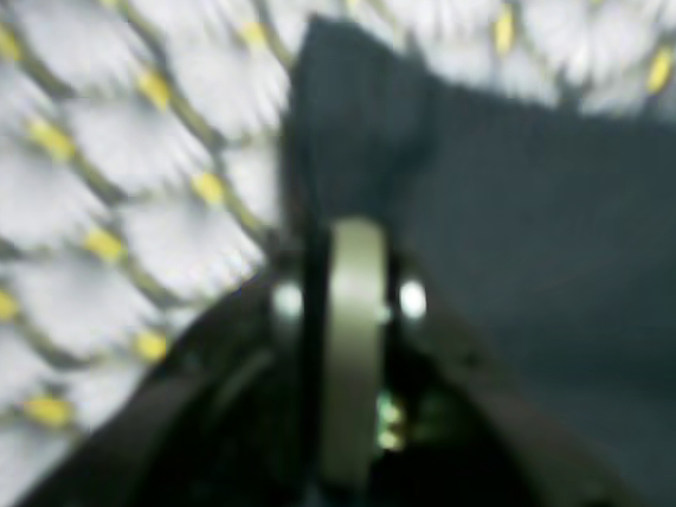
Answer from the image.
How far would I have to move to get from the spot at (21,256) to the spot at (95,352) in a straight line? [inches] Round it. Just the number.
1
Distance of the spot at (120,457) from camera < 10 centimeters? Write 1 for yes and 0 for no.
1
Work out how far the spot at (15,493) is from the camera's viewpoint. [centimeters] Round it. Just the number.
13
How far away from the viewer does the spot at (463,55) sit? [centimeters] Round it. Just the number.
16
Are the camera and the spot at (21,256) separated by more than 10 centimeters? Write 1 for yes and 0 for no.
1
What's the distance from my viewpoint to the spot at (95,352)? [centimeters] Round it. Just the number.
14
